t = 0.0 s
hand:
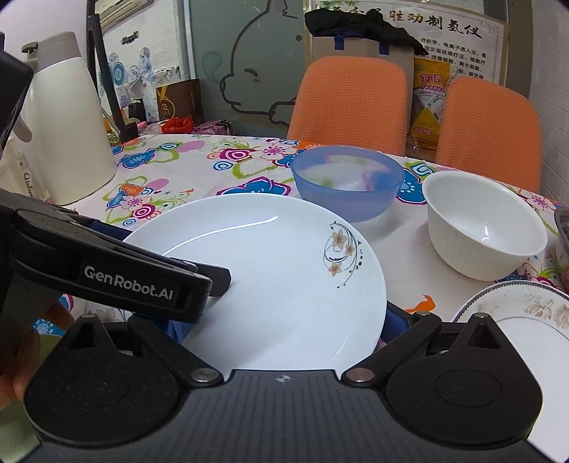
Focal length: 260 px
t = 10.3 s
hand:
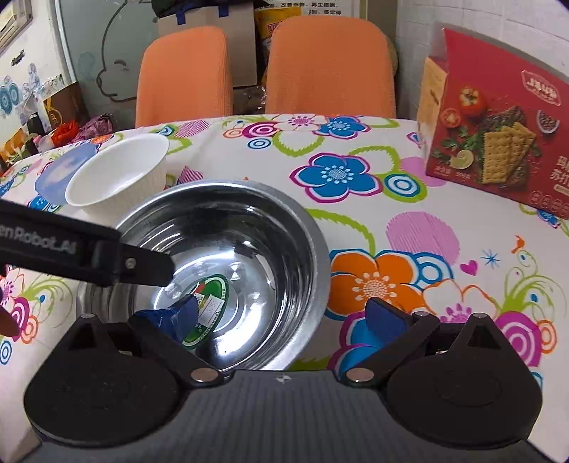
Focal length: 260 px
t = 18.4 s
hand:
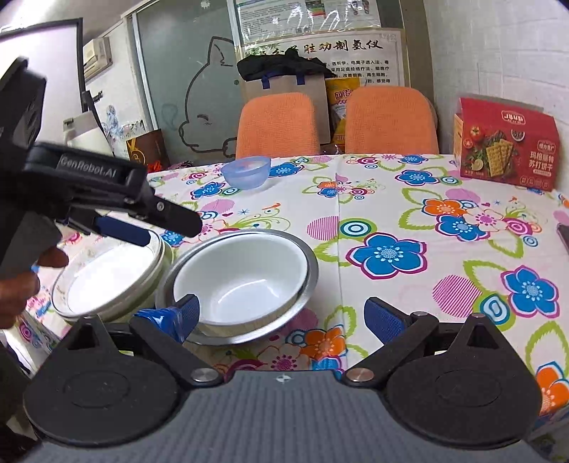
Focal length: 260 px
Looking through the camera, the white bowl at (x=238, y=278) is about 24.9 cm away.
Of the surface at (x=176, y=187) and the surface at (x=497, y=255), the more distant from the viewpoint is the surface at (x=176, y=187).
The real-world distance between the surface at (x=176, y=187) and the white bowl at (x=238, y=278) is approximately 43.8 cm.
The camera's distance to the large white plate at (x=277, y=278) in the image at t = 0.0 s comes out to 16.2 cm.
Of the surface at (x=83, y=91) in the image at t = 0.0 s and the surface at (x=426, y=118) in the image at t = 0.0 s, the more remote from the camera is the surface at (x=426, y=118) in the image at t = 0.0 s.
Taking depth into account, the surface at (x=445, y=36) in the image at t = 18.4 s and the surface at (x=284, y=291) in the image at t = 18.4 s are 125.4 cm apart.
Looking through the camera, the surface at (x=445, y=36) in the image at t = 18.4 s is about 75.2 cm away.
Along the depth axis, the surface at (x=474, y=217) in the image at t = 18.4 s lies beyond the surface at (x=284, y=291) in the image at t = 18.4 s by 7.5 cm.
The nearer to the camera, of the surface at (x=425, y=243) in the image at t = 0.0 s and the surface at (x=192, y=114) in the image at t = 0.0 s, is the surface at (x=425, y=243) in the image at t = 0.0 s.
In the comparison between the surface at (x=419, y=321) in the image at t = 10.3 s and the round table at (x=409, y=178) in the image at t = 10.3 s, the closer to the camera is the surface at (x=419, y=321) in the image at t = 10.3 s.
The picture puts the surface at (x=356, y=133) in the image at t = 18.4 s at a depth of 94.0 cm.
